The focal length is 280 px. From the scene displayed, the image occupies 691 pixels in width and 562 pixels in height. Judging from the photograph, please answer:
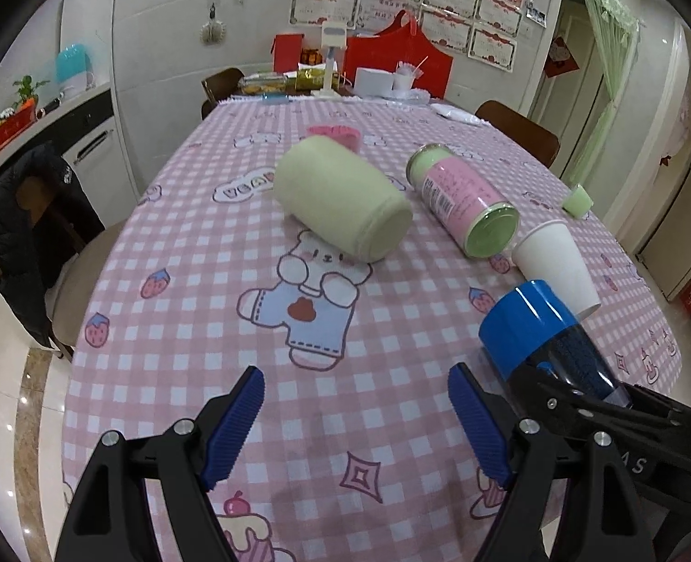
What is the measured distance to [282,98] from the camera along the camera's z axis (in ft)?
1.873

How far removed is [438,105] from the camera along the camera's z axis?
0.695 metres

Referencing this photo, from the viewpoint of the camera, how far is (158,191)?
28.6cm

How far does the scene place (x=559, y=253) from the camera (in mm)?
196

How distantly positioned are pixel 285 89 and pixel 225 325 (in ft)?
2.630

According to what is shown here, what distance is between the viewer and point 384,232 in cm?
20.5

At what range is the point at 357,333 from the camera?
7.59 inches

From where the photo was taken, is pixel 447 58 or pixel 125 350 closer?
pixel 125 350

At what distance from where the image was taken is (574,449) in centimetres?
5.9

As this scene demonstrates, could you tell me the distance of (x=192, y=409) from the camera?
14.1 cm

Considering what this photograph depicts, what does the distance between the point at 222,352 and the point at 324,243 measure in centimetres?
12.9

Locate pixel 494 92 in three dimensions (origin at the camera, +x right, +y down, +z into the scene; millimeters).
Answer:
(770, -1010, 1101)

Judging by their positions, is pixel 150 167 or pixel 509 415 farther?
pixel 150 167

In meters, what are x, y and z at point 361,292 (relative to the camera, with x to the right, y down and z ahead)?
(0.012, 0.009, 0.218)

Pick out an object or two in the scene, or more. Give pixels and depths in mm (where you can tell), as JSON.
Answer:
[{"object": "small green cup", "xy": [578, 199], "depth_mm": 361}, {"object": "pink cup", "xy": [333, 136]}, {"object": "cream cup", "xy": [343, 206], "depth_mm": 198}]

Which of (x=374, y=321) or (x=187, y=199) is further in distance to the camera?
(x=187, y=199)

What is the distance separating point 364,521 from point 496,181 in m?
0.489

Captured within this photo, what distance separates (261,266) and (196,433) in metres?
0.167
